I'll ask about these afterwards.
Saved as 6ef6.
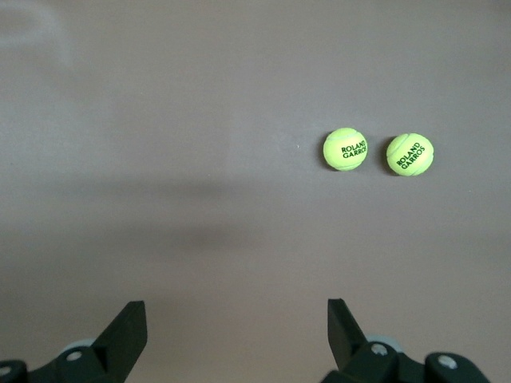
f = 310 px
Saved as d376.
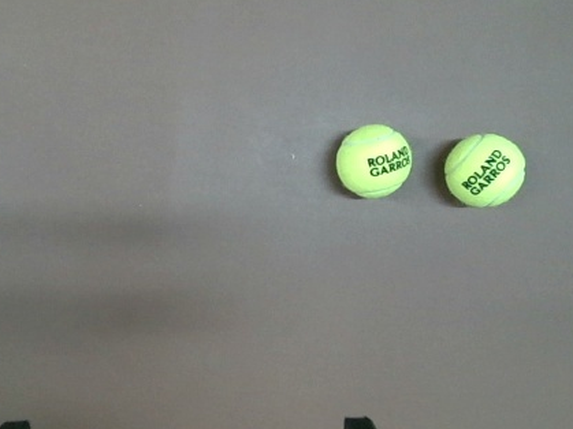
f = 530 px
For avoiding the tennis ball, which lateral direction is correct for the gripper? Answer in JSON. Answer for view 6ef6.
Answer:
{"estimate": "left"}
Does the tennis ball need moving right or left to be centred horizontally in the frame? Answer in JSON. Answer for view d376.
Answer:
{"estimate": "left"}
